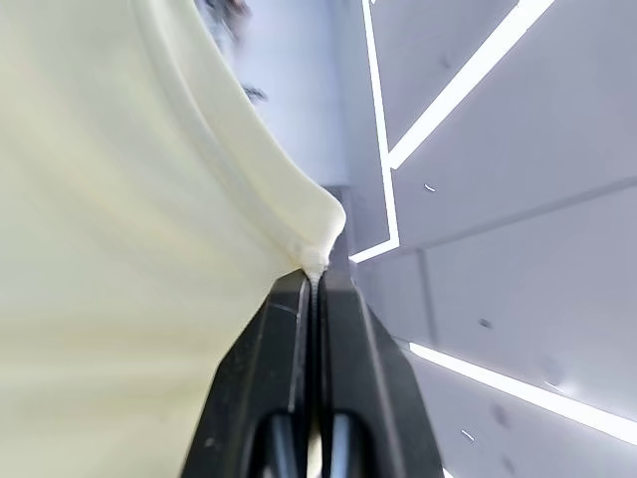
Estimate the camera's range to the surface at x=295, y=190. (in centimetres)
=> About 9.9 cm
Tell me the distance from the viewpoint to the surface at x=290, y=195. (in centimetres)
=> About 10.0 cm
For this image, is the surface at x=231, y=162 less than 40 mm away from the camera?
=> No
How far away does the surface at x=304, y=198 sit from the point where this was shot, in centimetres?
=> About 9.9 cm
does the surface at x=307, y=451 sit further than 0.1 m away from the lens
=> No
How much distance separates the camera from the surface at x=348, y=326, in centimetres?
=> About 6.5 cm
